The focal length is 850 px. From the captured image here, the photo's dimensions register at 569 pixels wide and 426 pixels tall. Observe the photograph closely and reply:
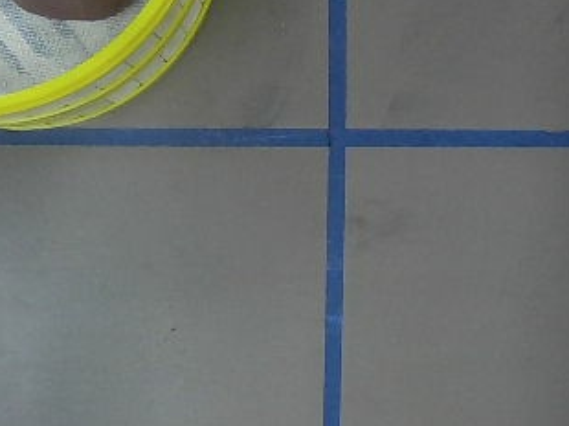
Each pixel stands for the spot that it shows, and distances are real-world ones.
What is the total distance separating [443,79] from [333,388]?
0.187 metres

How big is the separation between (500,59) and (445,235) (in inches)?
4.07

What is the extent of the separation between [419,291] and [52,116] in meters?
0.223

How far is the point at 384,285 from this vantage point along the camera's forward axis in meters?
0.487

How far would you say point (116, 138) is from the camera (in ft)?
1.564

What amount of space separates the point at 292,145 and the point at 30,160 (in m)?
0.146

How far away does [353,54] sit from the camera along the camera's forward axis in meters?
0.477

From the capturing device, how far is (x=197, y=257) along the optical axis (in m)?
0.483

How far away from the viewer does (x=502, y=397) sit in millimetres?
494

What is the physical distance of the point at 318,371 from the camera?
0.490m

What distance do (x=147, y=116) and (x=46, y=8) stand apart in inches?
4.41

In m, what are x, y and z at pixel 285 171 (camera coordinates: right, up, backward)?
(0.001, 0.023, -0.481)

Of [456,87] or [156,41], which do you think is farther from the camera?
[456,87]

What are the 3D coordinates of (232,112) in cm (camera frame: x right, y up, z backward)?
(-2.9, 5.6, -47.8)

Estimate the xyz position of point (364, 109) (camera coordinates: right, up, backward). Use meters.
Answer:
(0.045, 0.058, -0.480)

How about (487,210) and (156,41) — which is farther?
(487,210)

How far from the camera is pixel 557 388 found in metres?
0.495

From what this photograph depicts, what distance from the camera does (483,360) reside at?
0.492 m

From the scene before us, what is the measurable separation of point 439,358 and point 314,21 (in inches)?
8.09

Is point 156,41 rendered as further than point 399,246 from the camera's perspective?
No

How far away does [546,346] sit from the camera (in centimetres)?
49.3
